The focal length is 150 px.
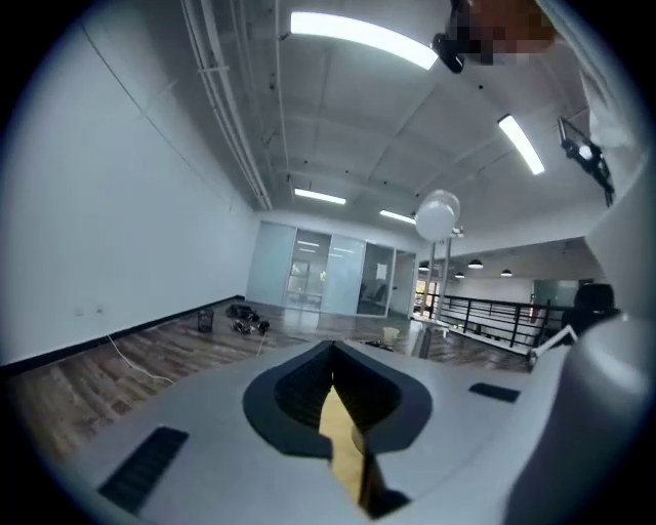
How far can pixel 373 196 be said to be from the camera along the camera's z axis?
4499mm

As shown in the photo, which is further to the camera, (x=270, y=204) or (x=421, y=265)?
(x=421, y=265)

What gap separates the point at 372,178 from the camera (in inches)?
153.15

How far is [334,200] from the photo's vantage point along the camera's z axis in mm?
3603

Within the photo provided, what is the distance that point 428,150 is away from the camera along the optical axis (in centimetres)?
249.0

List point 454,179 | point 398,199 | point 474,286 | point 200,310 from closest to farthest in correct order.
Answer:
point 200,310
point 454,179
point 398,199
point 474,286

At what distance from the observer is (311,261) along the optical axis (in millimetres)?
4622

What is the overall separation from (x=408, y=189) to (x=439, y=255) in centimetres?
226.6

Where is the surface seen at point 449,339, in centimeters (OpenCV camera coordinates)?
(269.4, 176.5, 279.7)

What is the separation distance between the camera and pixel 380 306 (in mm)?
4918

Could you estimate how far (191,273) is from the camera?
205.2cm

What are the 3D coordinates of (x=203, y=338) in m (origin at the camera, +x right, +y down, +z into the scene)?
(-1.596, 0.960, 1.499)

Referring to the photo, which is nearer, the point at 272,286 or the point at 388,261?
the point at 272,286

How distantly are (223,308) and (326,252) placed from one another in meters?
3.121

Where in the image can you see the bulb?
(436, 217)

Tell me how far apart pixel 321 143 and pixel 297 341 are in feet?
12.998

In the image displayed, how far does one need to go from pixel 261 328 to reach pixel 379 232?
4458mm

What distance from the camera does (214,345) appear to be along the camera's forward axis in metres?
1.466
